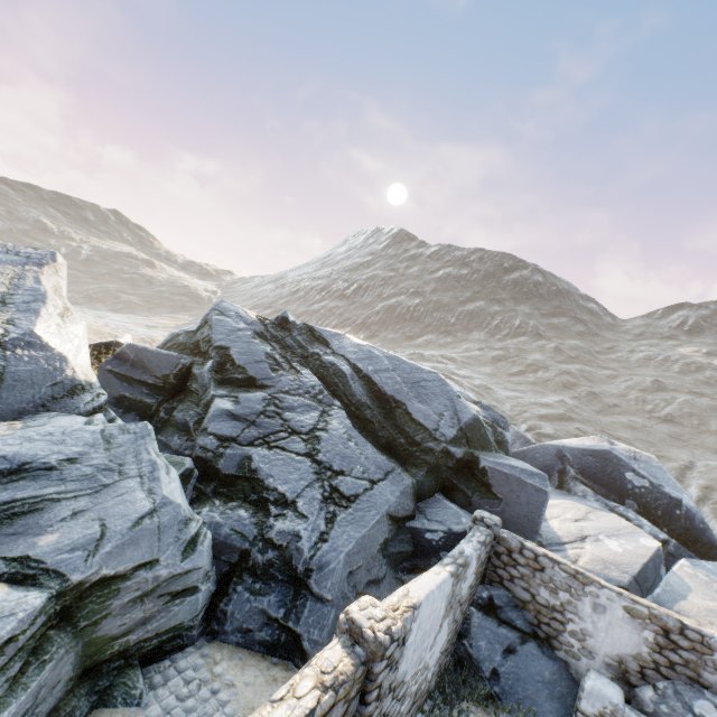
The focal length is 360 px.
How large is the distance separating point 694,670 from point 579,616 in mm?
2033

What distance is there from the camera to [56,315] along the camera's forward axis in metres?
10.6

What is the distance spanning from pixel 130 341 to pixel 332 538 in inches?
512

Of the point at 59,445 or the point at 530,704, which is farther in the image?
the point at 530,704

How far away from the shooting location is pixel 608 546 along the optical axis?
37.4 feet

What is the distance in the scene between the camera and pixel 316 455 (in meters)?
10.0

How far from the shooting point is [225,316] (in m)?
14.6

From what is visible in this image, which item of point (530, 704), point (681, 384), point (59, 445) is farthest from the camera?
point (681, 384)

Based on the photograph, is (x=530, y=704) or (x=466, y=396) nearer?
(x=530, y=704)

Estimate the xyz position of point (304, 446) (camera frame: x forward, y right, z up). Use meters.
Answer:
(10.16, -1.54, -2.49)

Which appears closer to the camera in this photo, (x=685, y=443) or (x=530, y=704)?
(x=530, y=704)

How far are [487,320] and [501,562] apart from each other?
74.8 meters

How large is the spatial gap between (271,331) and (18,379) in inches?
322

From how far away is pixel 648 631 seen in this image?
779cm

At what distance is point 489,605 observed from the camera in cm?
902

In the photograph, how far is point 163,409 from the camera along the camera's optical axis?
43.3 ft

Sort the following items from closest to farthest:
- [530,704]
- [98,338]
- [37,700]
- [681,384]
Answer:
[37,700]
[530,704]
[98,338]
[681,384]

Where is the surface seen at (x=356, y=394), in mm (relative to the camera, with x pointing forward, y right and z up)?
(13258, -62, -1346)

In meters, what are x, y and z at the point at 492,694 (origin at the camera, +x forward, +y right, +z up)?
(7.96, 2.97, -7.45)

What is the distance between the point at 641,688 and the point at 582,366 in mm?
63469

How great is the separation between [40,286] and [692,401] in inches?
2696

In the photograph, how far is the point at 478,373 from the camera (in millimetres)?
54844

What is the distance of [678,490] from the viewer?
1528cm
